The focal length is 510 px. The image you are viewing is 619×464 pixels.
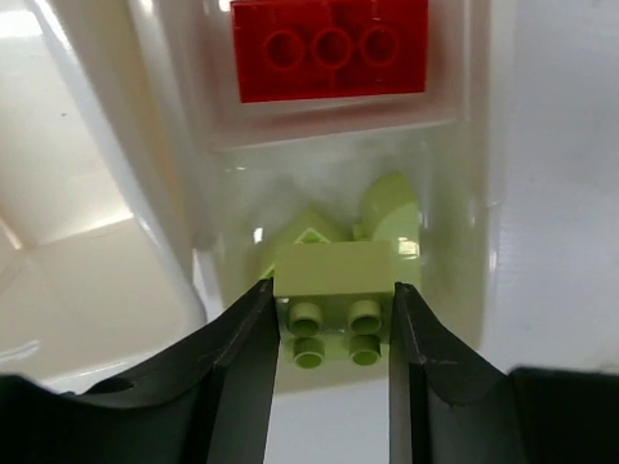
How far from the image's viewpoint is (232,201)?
215 millimetres

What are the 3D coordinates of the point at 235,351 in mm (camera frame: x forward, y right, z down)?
(95, -14, 22)

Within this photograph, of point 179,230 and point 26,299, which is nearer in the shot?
point 179,230

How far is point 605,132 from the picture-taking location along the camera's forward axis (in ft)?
0.702

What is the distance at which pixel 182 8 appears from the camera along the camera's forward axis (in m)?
0.163

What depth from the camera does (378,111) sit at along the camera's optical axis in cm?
17.9

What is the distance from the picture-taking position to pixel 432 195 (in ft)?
0.673

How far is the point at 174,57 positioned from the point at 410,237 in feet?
0.350

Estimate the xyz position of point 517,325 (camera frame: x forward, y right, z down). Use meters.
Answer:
(0.259, 0.110, 0.049)

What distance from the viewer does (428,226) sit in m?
0.214

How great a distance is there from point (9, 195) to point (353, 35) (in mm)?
152

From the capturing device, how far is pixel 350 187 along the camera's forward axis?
0.709 feet

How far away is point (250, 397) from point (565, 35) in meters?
0.183

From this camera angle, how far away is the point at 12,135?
7.99 inches

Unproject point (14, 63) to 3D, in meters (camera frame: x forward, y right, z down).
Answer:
(0.191, -0.107, -0.061)

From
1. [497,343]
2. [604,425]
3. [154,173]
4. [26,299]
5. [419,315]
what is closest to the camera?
[604,425]

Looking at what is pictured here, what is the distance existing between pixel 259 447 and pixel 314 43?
122 millimetres

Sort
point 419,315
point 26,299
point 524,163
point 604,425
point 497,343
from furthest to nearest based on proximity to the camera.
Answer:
point 497,343, point 524,163, point 26,299, point 419,315, point 604,425

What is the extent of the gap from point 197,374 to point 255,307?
40 millimetres

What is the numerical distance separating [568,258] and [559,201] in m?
0.033

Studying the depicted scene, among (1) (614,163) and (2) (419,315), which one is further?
(1) (614,163)

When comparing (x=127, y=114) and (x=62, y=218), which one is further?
(x=62, y=218)

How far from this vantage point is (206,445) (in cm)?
7.9
